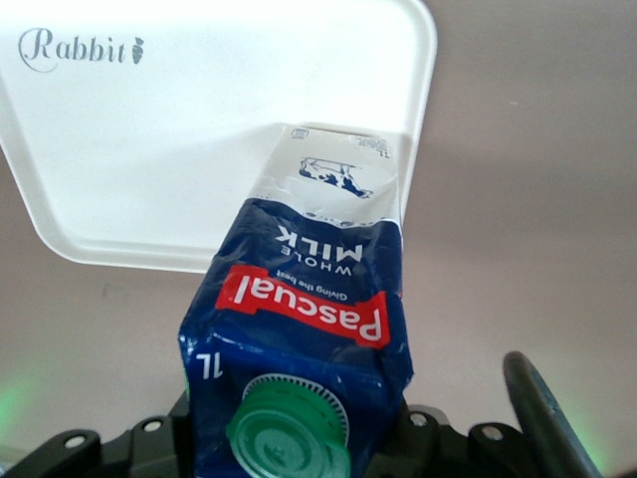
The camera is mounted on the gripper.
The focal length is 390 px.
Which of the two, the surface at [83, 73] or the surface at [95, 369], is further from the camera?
surface at [95, 369]
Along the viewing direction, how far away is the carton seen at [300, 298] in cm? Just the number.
13
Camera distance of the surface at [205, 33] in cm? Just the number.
25
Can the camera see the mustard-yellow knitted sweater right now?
no
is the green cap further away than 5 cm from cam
yes
